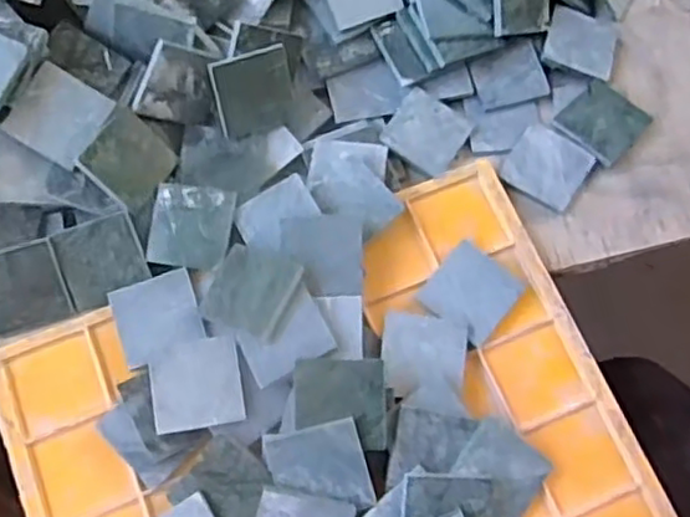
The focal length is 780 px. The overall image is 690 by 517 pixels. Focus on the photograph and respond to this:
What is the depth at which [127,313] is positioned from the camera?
0.465 metres

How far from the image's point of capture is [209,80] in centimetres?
49.4

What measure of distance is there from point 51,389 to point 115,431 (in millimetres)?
52

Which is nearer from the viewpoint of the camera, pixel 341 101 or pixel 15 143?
pixel 15 143

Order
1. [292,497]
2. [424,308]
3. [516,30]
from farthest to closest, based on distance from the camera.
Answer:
[516,30]
[424,308]
[292,497]

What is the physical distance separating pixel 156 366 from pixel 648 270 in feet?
2.558

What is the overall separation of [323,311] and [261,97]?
0.148 metres

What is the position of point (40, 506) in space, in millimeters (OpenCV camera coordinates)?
(-173, 141, 443)

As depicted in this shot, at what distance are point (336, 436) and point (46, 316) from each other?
20.2 centimetres

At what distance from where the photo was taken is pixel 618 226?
49.6cm

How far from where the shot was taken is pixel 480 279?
1.552 feet

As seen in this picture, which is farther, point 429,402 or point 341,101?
point 341,101

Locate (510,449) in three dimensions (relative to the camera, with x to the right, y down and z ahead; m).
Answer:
(0.091, 0.105, 0.429)

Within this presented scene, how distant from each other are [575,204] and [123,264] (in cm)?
28.8

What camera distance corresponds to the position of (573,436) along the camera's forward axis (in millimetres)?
450

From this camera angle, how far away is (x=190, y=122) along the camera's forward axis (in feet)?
1.664

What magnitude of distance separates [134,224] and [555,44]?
306mm

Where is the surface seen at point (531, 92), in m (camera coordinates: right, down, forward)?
(0.128, -0.114, 0.534)

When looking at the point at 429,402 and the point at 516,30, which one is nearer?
the point at 429,402

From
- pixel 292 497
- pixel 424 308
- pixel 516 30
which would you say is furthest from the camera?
pixel 516 30

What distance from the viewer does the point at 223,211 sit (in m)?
0.476

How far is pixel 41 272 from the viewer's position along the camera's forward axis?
47.6 cm

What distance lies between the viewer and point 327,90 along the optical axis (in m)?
0.529
